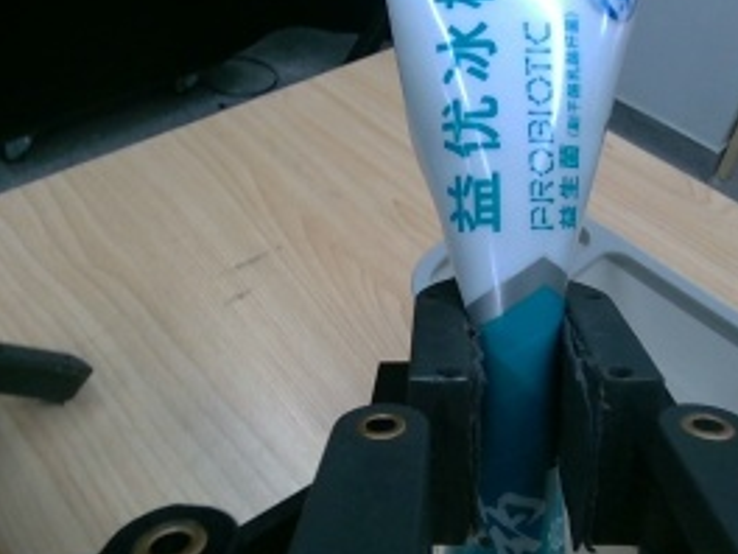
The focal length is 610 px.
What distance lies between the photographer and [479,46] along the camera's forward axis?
0.083 m

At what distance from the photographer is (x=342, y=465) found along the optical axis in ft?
0.211

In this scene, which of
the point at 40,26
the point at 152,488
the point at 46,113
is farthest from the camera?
the point at 46,113

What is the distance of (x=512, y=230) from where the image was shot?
0.086 m

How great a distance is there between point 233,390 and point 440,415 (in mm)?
242

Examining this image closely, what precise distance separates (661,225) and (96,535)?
350 millimetres

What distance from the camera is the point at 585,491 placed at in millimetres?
75

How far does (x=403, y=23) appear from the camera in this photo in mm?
86

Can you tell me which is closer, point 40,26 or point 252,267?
point 252,267

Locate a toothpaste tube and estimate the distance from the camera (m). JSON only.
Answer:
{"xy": [493, 138], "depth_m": 0.084}

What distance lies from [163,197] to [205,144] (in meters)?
0.059

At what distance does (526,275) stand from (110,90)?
1.559 meters

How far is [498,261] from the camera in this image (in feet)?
0.285

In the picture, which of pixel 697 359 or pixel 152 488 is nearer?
pixel 697 359

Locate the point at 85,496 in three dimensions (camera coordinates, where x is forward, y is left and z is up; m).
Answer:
(0.271, 0.118, -0.093)

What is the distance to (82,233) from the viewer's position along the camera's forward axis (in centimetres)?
38.2

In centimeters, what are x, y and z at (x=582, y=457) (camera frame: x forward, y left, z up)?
(7.7, -2.9, -2.4)

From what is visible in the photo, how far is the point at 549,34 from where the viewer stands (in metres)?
0.081
